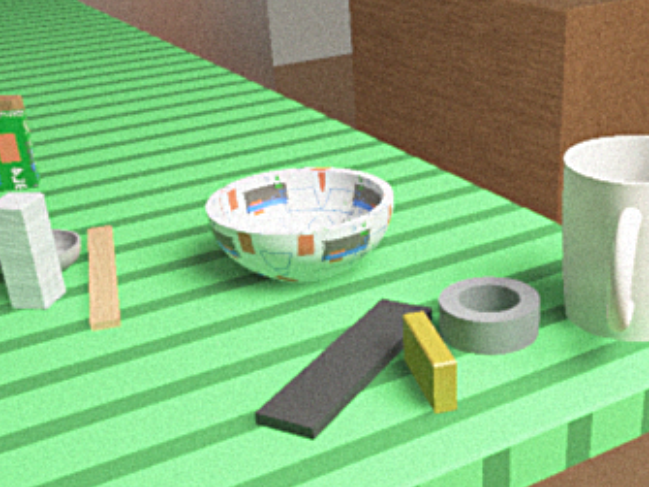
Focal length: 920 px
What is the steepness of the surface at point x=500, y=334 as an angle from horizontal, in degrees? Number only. 90
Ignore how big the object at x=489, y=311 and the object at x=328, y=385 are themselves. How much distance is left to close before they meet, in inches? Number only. 0.3
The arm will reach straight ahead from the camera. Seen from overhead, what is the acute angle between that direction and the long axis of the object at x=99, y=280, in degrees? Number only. 11
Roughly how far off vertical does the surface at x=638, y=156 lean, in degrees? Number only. 0
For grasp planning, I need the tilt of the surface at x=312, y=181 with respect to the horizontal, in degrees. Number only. 81
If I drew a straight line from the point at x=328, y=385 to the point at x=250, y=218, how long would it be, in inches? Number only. 7.4
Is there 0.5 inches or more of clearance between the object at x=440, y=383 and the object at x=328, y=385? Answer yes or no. no
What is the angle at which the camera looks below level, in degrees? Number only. 23
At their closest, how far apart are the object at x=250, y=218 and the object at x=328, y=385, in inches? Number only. 1.3
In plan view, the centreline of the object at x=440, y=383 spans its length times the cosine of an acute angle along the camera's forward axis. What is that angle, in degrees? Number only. 9
